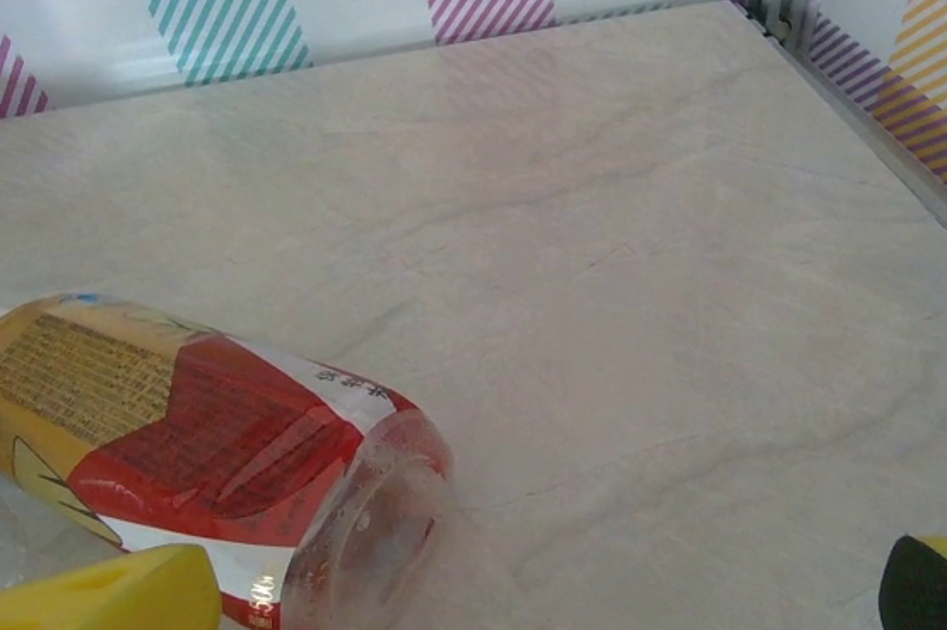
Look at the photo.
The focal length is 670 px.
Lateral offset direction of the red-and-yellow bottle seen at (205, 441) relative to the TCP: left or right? It's left for the red-and-yellow bottle seen at (205, 441).
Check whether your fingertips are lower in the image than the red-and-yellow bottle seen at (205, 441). Yes.
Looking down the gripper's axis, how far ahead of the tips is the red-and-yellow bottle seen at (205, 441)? Roughly 2.8 in ahead of the tips.
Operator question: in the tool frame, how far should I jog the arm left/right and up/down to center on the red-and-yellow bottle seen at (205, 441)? The gripper should go 3.4 in to the left and 1.2 in down.
